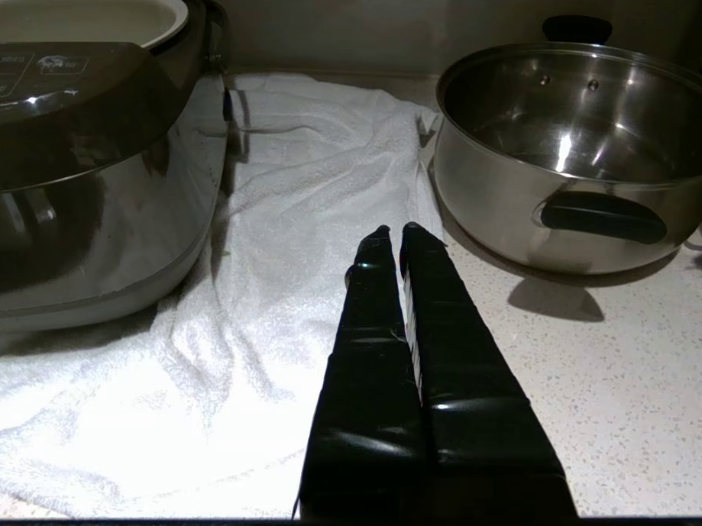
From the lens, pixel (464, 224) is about 14.6 inches away.
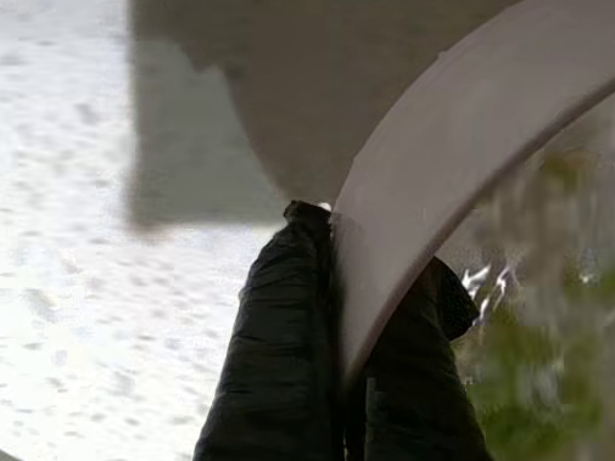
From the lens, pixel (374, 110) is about 7.0 inches away.
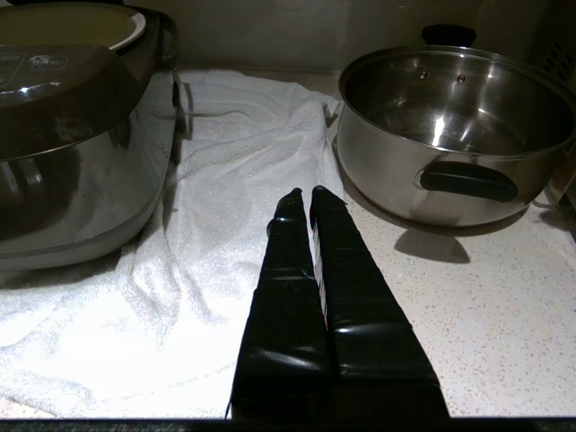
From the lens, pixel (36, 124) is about 9.1 inches away.
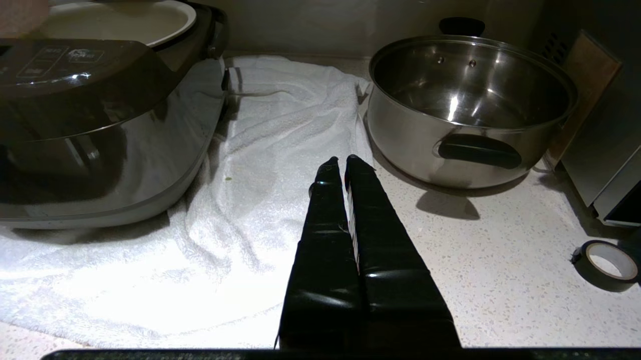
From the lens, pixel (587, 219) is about 13.0 inches away.
